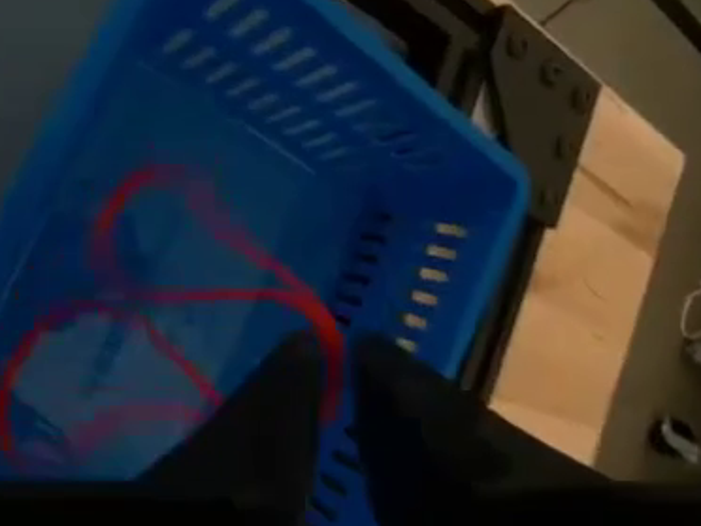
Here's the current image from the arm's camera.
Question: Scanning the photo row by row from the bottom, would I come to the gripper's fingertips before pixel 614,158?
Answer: yes

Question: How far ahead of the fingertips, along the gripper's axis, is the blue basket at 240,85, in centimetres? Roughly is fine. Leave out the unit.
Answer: 8

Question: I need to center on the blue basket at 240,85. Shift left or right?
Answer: left

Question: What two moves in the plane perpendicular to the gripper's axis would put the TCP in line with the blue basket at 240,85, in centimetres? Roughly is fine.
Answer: 2 left, 4 up

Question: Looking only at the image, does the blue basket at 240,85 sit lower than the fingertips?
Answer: no

